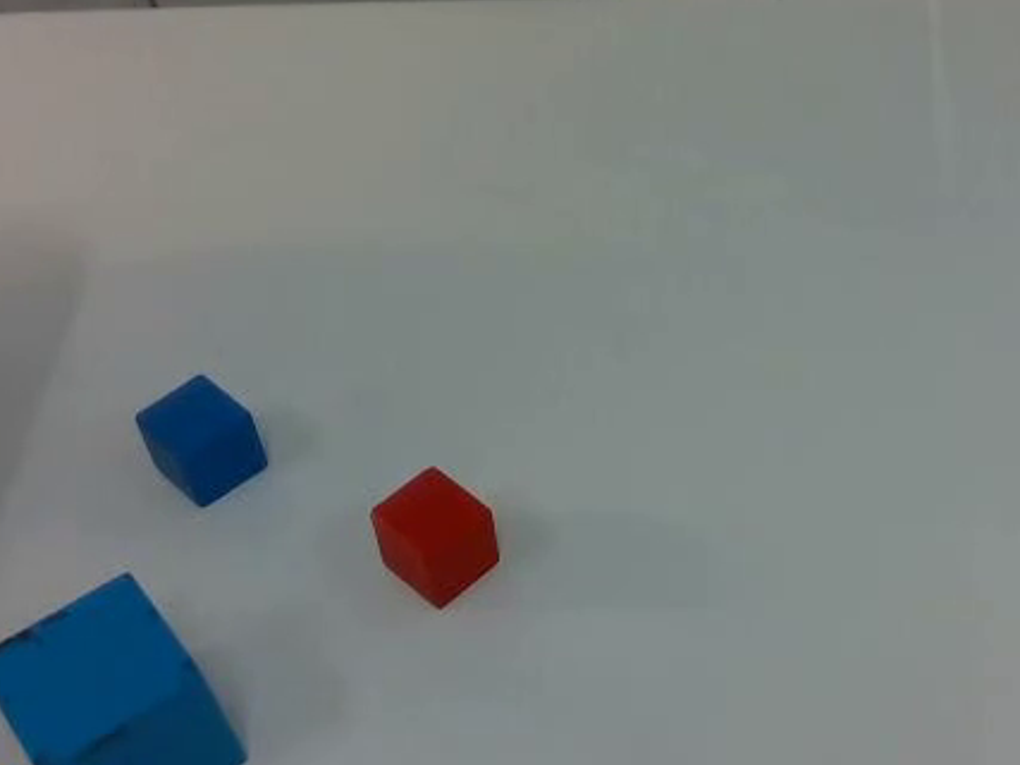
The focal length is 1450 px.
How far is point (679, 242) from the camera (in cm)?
59.6
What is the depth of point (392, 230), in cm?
61.2
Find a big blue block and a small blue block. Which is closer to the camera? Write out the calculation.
Big blue block: at (115, 718), depth ≈ 40.5 cm
Small blue block: at (197, 429), depth ≈ 50.3 cm
Depths: 40.5 < 50.3
Closer: big blue block
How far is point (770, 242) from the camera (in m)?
0.59
